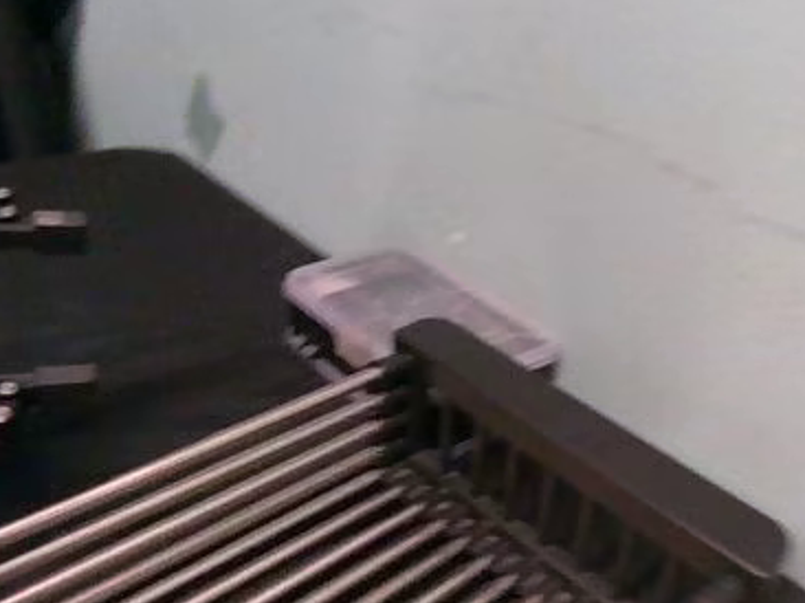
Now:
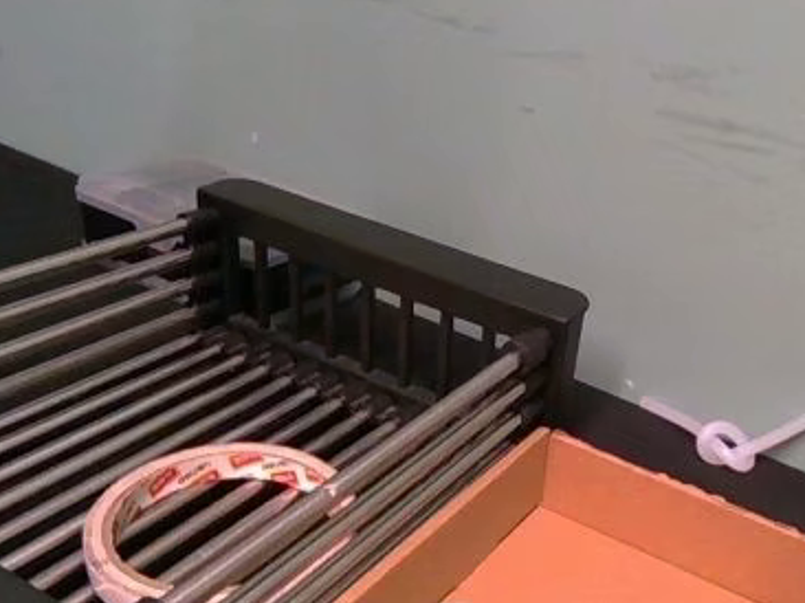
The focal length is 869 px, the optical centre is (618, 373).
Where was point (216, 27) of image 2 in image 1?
[434, 126]
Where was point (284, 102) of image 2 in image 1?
[492, 211]
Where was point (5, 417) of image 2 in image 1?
[193, 570]
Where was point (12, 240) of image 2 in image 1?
[228, 317]
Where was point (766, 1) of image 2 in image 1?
out of view
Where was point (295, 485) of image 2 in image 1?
out of view
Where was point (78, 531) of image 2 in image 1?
out of view
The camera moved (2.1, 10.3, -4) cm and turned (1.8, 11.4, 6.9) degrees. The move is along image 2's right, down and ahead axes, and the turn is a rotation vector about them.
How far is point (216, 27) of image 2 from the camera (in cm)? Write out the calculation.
In image 1: (434, 126)
Lens distortion: small
Without the rotation = (434, 126) rotated by (-1.8, -11.4, -6.9) degrees = (216, 175)
Parallax in y = 175 - 27 = 148 px
Pixels from centre = 175 - 373 = -198 px
Depth = (focal length · move down - pixels from centre · move ahead) / parallax = (869 · 10.3 - (-198) · (-4)) / 148 = (8950.7 - 792) / 148 = 8158.7 / 148 = 55.1 cm
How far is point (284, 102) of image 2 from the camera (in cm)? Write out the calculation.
In image 1: (492, 211)
Lens distortion: small
Without the rotation = (492, 211) rotated by (-1.8, -11.4, -6.9) degrees = (291, 259)
Parallax in y = 259 - 102 = 157 px
Pixels from centre = 259 - 373 = -114 px
Depth = (focal length · move down - pixels from centre · move ahead) / parallax = (869 · 10.3 - (-114) · (-4)) / 157 = (8950.7 - 456) / 157 = 8494.7 / 157 = 54.1 cm
